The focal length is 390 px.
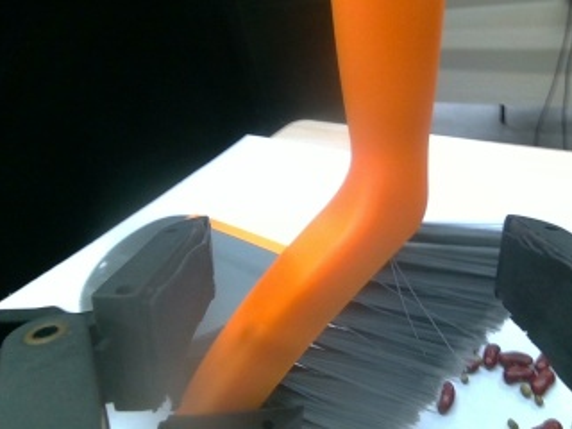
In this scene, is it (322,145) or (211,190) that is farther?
(322,145)

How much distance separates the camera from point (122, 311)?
66mm

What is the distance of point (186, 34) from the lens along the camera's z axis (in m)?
0.93

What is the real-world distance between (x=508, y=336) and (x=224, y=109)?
0.94 metres

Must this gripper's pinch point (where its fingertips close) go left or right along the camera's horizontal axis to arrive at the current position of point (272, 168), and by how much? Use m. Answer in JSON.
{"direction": "left", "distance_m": 0.033}

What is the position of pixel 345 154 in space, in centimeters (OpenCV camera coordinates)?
(7.1, -7.0, 45.2)

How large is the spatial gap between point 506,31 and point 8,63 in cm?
127.0

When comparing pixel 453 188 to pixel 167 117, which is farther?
pixel 167 117

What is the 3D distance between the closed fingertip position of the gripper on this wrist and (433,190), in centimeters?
27.5

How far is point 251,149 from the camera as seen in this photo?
0.53 metres

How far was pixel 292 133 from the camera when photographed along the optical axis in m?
0.58

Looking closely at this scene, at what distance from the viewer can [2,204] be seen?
2.561 feet

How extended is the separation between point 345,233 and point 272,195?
34.4 cm

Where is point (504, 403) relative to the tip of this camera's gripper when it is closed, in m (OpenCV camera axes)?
(0.098, 0.094, 0.085)

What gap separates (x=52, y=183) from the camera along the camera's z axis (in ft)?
2.70

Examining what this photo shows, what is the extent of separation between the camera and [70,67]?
79.0 cm

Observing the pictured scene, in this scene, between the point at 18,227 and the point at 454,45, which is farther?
the point at 454,45

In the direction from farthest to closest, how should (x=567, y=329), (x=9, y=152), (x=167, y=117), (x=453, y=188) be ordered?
(x=167, y=117)
(x=9, y=152)
(x=453, y=188)
(x=567, y=329)

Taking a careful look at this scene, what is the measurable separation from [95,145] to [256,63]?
16.18 inches

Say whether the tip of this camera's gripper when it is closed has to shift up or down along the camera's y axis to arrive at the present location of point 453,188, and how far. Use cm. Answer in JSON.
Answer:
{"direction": "up", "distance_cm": 3.0}

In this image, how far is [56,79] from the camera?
78.1 cm

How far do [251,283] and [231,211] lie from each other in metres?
0.12

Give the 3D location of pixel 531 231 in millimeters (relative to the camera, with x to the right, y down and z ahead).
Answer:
(56, 4, 84)

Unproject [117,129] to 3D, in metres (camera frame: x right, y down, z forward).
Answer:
(-0.365, -0.185, 0.877)

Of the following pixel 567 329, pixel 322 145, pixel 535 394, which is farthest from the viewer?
pixel 322 145

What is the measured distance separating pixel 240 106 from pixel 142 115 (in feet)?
0.89

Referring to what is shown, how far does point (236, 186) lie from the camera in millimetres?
456
